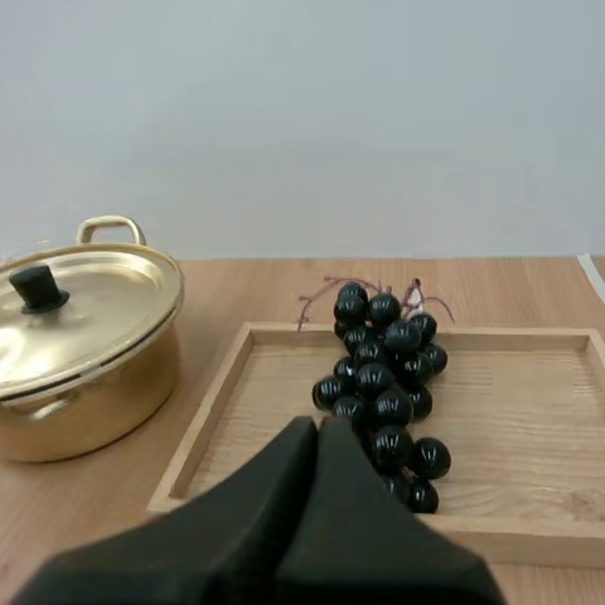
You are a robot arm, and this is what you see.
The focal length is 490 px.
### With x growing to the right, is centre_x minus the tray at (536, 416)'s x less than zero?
yes

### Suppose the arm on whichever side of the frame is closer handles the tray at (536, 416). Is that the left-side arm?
no

